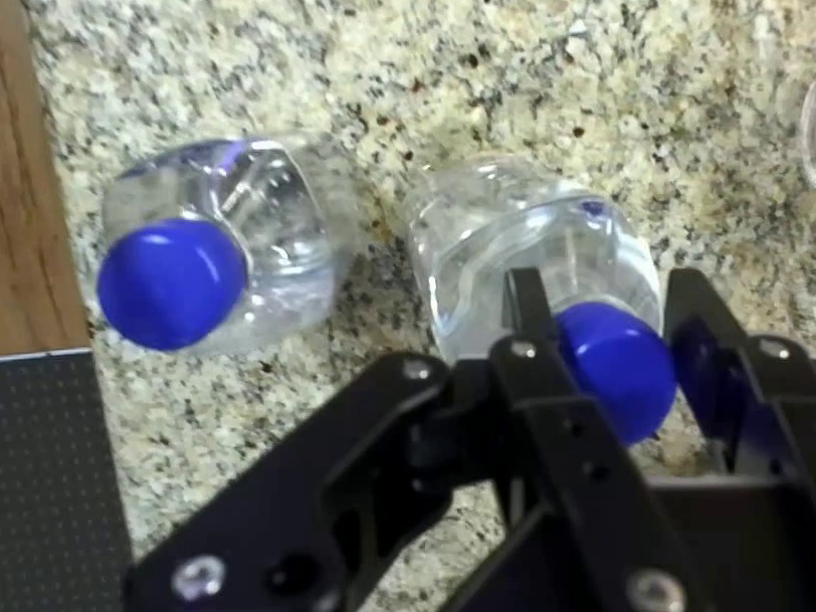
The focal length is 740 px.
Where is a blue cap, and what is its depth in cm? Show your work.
Position in the image: (172, 276)
Edges: (115, 328), (226, 233)
Size in pixels = sqrt((226 - 115)**2 + (328 - 233)**2) = 146 px
True size ~ 3.3 cm
Depth = focal length * true size / size in pixels = 740 * 3.3 / 146 = 16.7 cm
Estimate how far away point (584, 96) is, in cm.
34.8
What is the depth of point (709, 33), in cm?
34.7
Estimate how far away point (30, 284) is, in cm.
118.6
